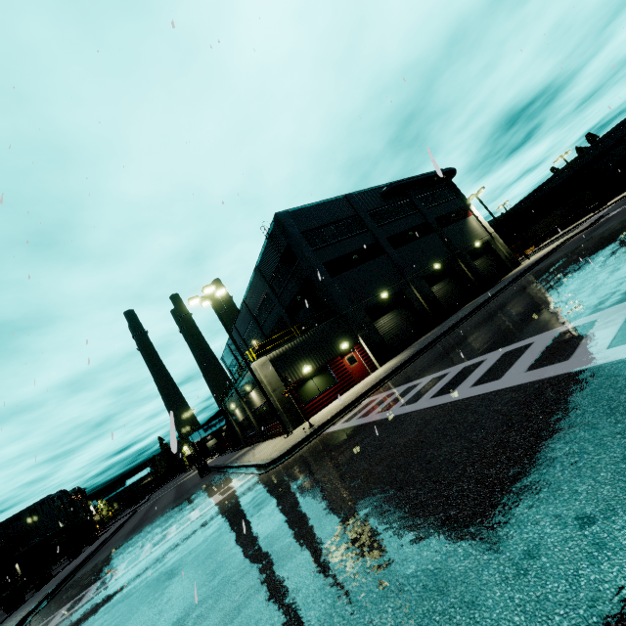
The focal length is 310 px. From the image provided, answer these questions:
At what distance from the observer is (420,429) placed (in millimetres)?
6715

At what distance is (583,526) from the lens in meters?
2.46

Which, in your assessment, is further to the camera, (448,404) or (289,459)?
(289,459)

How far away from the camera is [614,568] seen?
2062mm

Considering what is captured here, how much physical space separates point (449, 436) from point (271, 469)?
948cm

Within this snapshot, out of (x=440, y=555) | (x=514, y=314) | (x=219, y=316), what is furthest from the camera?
(x=219, y=316)

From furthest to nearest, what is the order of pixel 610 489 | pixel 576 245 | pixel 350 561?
pixel 576 245 > pixel 350 561 > pixel 610 489

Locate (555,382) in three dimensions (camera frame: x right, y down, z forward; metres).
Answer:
(3.85, 1.11, 4.98)

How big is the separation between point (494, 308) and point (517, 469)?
16135 mm

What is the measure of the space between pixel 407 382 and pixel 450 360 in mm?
1961

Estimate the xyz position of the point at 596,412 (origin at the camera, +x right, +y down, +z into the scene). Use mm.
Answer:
(3329, 1167, 3680)

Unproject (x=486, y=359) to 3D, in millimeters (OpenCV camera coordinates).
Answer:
(4832, 1293, 8711)

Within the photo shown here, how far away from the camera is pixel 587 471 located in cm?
294

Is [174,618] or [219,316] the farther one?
[219,316]

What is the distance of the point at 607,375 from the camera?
4262 millimetres

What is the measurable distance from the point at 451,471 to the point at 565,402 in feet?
5.96

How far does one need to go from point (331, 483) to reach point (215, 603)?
2.89 meters

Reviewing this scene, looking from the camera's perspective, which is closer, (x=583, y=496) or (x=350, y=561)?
(x=583, y=496)

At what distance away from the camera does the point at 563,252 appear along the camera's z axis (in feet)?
74.8

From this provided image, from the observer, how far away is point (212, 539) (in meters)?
8.59

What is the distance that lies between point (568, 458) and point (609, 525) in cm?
101

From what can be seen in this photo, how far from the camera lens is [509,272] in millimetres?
35375

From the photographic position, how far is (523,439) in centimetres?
405
